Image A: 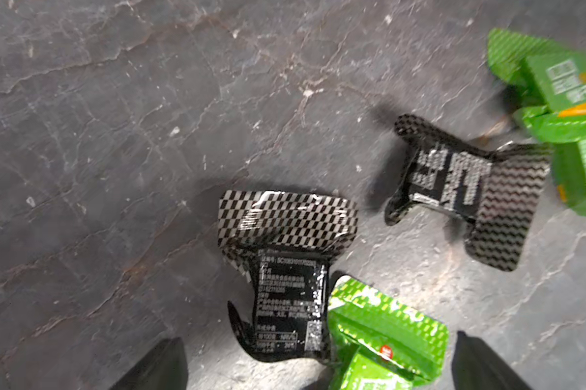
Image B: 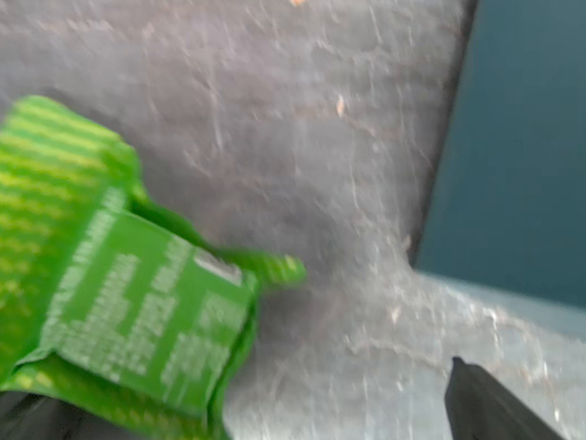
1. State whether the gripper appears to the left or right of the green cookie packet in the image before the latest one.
Left
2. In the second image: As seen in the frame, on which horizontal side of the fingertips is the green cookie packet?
Left
